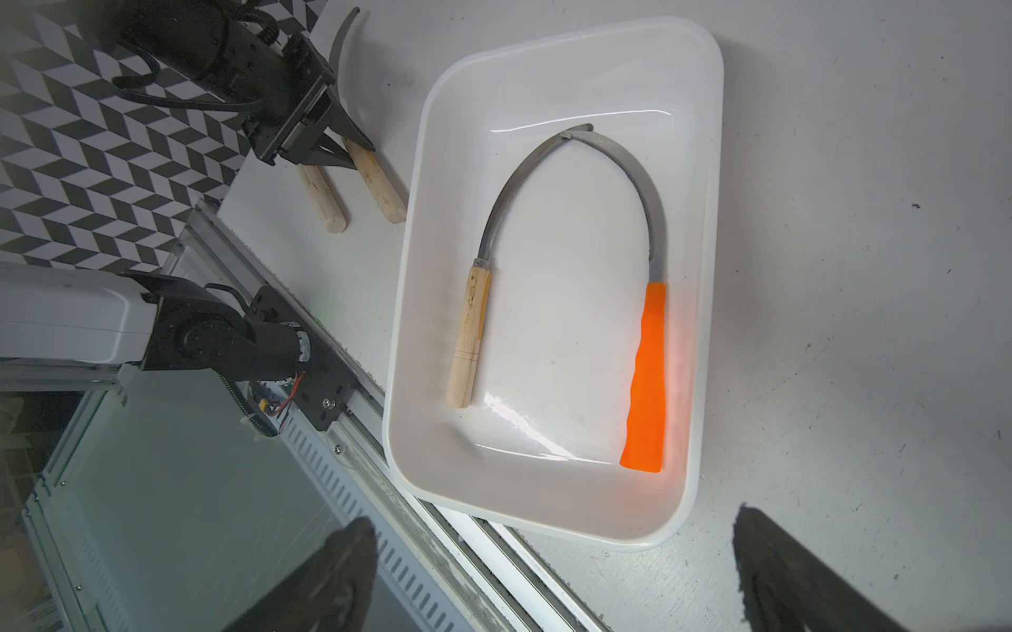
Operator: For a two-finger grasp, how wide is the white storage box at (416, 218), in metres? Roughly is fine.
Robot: 0.24 metres
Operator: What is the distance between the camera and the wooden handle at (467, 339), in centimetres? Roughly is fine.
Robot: 33 centimetres
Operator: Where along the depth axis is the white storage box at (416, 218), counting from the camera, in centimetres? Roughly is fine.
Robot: 31 centimetres
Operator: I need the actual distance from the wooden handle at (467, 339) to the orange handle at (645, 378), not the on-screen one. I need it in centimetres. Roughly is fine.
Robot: 16 centimetres
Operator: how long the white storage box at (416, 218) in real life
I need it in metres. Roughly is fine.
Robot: 0.35 metres
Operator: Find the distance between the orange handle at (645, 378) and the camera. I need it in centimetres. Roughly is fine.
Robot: 29 centimetres
